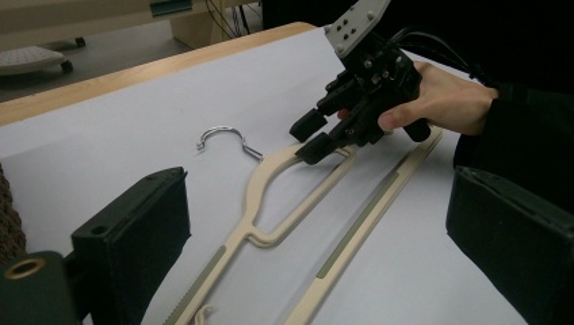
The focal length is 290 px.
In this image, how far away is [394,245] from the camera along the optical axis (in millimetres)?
253

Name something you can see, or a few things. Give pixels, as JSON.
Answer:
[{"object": "hanger", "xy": [253, 197]}]

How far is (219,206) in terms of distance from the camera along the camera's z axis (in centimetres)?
27.2

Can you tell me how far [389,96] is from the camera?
25.8cm

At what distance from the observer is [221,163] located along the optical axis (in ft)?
1.028

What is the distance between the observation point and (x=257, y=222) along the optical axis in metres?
0.262

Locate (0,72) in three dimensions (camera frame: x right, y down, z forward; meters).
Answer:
(-1.367, -0.429, 1.395)

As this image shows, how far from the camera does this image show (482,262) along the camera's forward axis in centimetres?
8.1

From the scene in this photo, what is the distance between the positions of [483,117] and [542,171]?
2.60 inches

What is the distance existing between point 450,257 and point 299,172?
157mm

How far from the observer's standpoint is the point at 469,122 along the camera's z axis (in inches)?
10.63

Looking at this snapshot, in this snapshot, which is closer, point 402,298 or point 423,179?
point 402,298

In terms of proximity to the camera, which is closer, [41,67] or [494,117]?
[494,117]

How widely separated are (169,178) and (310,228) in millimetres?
192

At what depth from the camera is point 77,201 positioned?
0.264 metres

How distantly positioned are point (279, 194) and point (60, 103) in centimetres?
34.4

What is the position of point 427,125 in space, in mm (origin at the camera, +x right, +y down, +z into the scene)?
(138, -37, 290)

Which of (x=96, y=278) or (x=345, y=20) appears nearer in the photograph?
(x=96, y=278)
